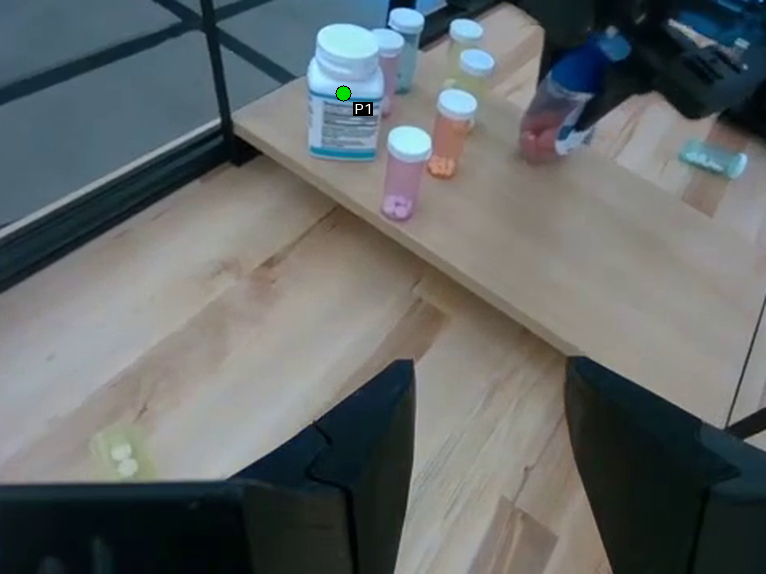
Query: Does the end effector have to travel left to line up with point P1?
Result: yes
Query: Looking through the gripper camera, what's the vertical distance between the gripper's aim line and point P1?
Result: 6.2cm up
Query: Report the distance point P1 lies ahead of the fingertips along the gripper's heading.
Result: approx. 25.8cm
